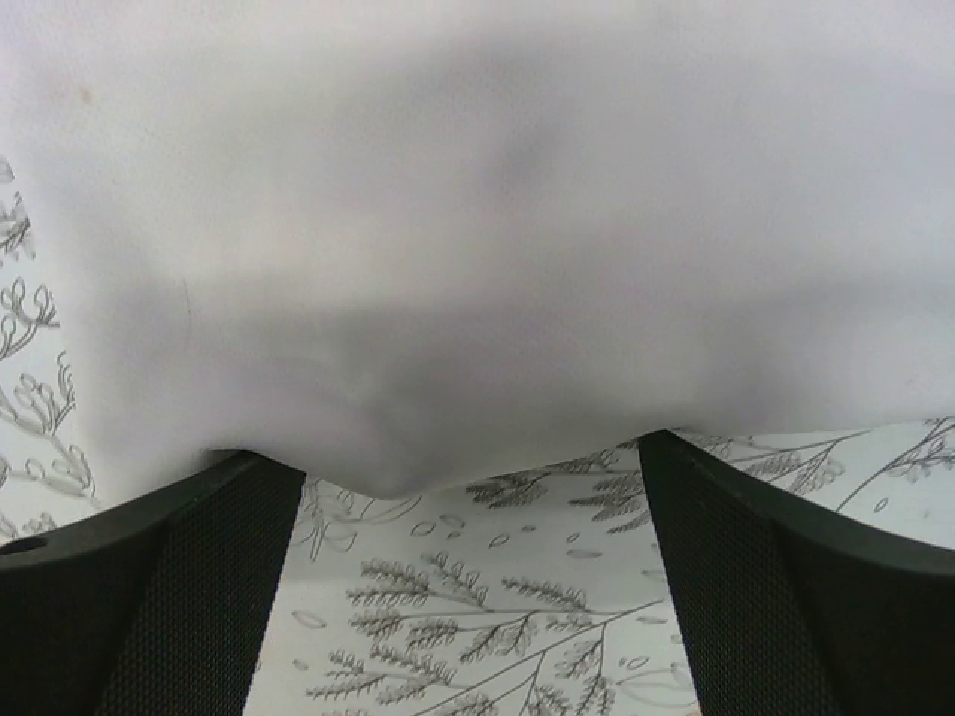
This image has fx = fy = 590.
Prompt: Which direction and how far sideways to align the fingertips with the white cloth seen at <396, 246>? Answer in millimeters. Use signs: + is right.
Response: -17

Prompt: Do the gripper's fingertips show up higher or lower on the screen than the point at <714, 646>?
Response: higher

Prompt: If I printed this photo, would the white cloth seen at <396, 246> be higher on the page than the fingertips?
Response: yes

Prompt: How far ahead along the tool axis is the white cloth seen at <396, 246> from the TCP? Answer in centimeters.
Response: 2.1

